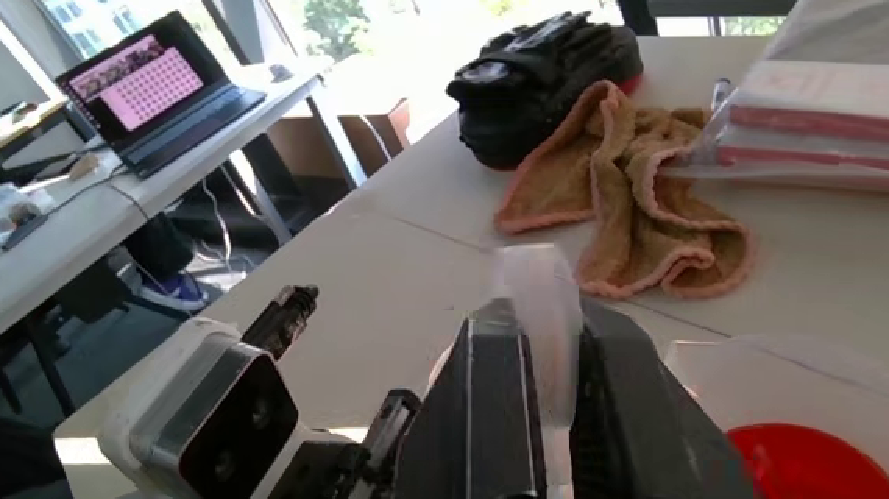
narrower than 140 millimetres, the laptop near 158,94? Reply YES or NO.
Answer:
NO.
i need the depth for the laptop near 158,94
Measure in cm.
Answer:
141.1 centimetres, roughly.
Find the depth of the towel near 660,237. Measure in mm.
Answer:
Roughly 450 millimetres from the viewpoint.
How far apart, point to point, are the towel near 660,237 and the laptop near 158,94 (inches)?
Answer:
Somewhere around 52.4 inches.
